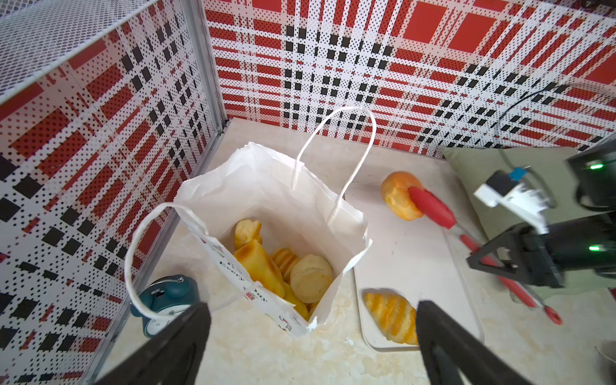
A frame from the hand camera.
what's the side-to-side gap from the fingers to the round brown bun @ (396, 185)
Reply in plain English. The left/right gap between the gripper fingers and the round brown bun @ (396, 185) measures 16.0 centimetres to the right.
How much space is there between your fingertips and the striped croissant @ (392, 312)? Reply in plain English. Measured from the fingertips, the striped croissant @ (392, 312) is 39.7 centimetres away.
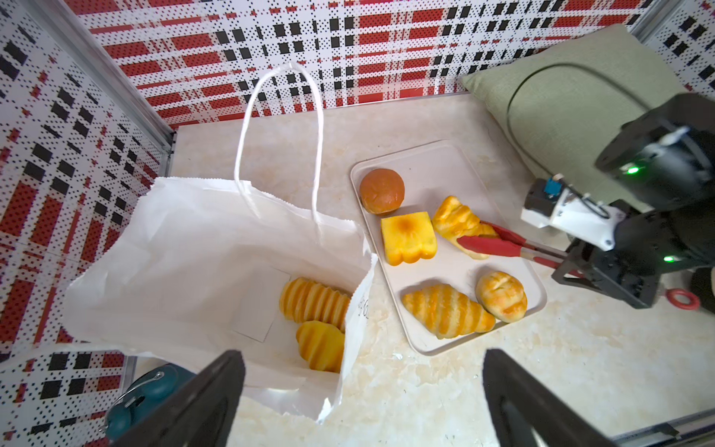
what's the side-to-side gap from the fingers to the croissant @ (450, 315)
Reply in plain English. The left/right gap between the gripper fingers and the croissant @ (450, 315) measures 13.9 centimetres to the right.
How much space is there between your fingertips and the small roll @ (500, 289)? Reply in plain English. Measured from the fingertips, the small roll @ (500, 289) is 39.2 centimetres away.
